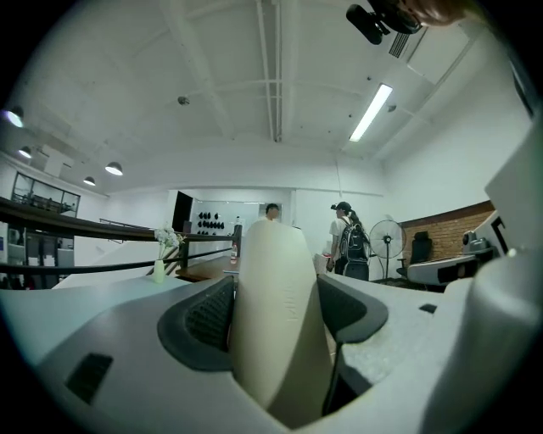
The 3D distance between the surface at (281, 203) and the surface at (248, 156) comes to 2.02 m.
The camera is separated from the surface at (369, 207) by 2.54 m.
Of the surface at (215, 183) and the surface at (281, 203), the camera is closer to the surface at (215, 183).
The z-distance from the camera to the surface at (248, 156) is 2.81 m.
The surface at (275, 163) appears at a camera distance of 2.76 m.
From the lens, the surface at (266, 254) is about 0.09 m away.
As the crow flies, the surface at (215, 183) to the surface at (198, 130) is 1.49 m.
In camera coordinates, the surface at (198, 130) has a depth of 2.54 m.
